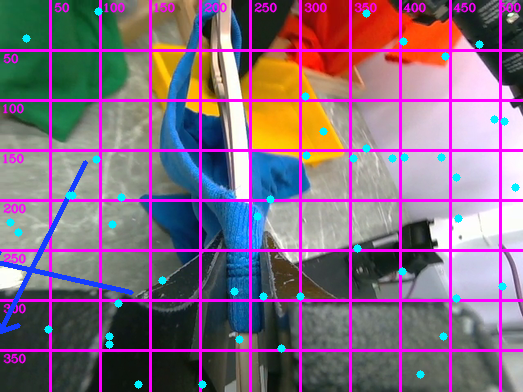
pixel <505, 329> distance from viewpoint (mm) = 752
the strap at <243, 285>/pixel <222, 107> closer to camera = strap at <243, 285>
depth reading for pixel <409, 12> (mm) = 316
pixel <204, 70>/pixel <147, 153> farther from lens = pixel <204, 70>
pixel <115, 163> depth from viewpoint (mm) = 449
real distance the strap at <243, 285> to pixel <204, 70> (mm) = 565
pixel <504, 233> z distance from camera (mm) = 502
